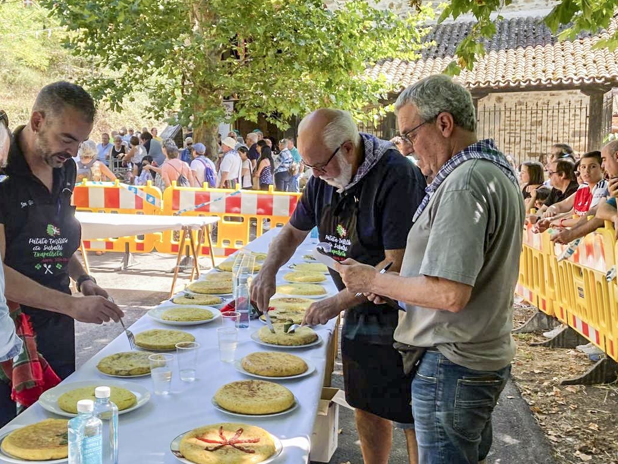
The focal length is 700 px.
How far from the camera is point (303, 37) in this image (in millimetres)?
11138

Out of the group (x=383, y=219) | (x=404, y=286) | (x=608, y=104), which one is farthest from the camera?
(x=608, y=104)

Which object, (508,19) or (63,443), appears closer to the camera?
(63,443)

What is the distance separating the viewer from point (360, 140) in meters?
3.35

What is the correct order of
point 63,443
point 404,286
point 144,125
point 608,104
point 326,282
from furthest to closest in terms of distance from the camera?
point 144,125 > point 608,104 > point 326,282 > point 404,286 > point 63,443

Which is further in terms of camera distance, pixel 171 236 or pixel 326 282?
pixel 171 236

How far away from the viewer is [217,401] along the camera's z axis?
235 centimetres

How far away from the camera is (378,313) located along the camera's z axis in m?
3.24

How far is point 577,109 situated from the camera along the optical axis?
2151cm

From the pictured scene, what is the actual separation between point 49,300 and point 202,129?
444 inches

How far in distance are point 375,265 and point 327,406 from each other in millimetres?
1119

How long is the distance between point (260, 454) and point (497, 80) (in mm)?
19580

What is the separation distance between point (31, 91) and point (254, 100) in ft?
99.6

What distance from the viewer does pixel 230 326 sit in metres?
3.49

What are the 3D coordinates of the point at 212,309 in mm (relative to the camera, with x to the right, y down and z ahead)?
(-533, 423, 3792)

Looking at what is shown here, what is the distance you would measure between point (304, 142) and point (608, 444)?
3197mm

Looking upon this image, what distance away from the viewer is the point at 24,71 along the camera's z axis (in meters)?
38.2

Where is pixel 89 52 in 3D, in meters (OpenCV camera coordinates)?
(-3.64, -2.97, 11.54)

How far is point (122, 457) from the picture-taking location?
196 cm

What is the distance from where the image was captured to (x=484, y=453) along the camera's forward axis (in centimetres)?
264

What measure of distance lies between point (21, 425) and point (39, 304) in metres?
0.75

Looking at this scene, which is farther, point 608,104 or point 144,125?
point 144,125

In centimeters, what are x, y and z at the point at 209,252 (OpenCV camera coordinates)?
(-167, 34, 1157)
